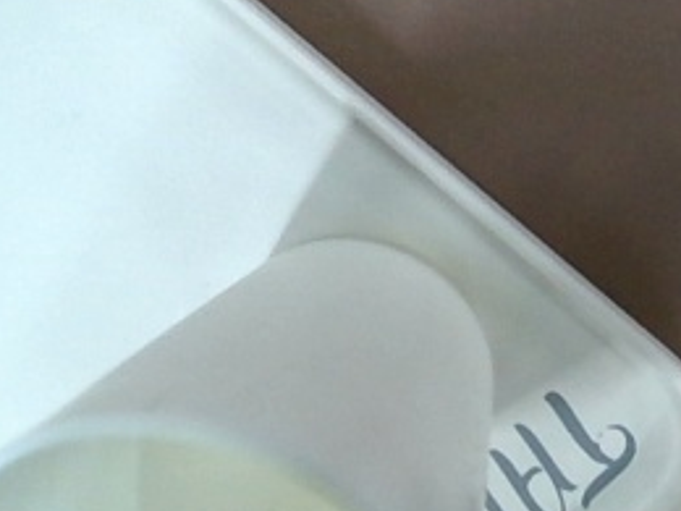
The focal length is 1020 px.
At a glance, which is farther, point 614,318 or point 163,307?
point 163,307

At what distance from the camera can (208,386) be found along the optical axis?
0.478 feet

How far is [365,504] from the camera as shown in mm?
133

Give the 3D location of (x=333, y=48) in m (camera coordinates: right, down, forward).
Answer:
(-0.001, -0.041, 0.202)

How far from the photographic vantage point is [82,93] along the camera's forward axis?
0.22 meters

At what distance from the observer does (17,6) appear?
212 mm

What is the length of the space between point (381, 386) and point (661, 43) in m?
0.08

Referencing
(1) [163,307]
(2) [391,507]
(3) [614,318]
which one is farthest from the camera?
(1) [163,307]

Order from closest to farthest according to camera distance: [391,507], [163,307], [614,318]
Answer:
[391,507]
[614,318]
[163,307]

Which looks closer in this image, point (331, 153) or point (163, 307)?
point (331, 153)

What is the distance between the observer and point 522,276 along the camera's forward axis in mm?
203

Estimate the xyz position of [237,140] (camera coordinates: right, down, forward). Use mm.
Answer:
(-20, -23, 210)

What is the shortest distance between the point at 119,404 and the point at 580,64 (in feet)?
0.34

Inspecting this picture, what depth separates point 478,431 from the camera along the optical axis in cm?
17.9

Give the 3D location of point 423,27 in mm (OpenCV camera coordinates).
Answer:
(16, -44, 195)

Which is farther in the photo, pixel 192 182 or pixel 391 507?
pixel 192 182

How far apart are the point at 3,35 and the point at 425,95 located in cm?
8.5

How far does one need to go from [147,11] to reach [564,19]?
81 mm

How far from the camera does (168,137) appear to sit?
21.4 cm

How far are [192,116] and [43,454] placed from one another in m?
0.08

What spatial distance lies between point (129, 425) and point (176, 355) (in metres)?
0.02

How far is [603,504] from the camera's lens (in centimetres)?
21.6

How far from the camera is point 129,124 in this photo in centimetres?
21.5
